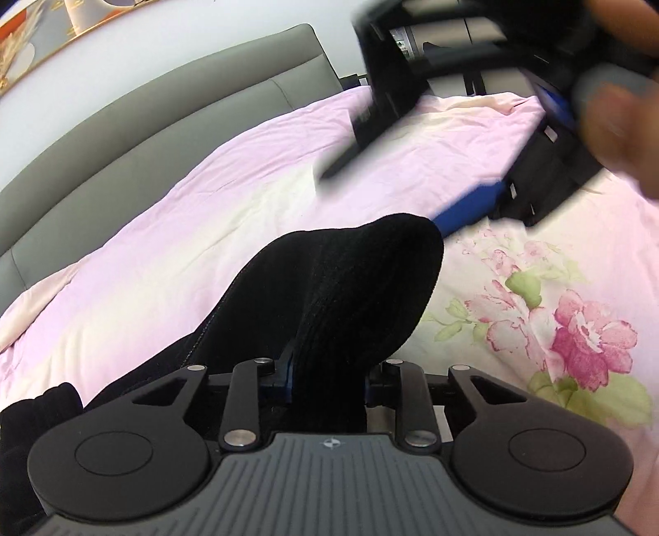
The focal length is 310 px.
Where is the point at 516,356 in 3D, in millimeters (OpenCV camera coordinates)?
(134, 59, 185)

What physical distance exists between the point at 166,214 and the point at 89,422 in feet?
2.55

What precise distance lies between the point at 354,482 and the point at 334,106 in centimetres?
103.5

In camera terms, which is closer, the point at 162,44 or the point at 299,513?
the point at 299,513

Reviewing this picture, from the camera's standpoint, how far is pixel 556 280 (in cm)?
21.7

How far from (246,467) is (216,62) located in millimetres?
1367

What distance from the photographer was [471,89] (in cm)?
136.7

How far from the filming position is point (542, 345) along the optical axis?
0.18 meters

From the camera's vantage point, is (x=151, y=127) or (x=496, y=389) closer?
(x=496, y=389)

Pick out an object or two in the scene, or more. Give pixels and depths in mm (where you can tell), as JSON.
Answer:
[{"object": "pink floral bed cover", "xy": [205, 230], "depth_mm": 548}, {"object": "grey padded headboard", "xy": [144, 136], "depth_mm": 921}, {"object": "black pants", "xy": [350, 284]}]

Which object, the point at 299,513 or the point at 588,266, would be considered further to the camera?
the point at 588,266

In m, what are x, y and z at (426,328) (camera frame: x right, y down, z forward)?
(0.076, 0.043, 0.231)

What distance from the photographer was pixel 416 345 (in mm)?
222

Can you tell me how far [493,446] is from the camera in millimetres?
52

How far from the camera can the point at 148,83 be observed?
872 mm

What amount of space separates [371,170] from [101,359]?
1.807 ft

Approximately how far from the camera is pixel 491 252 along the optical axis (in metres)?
0.27

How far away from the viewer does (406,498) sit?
43 millimetres
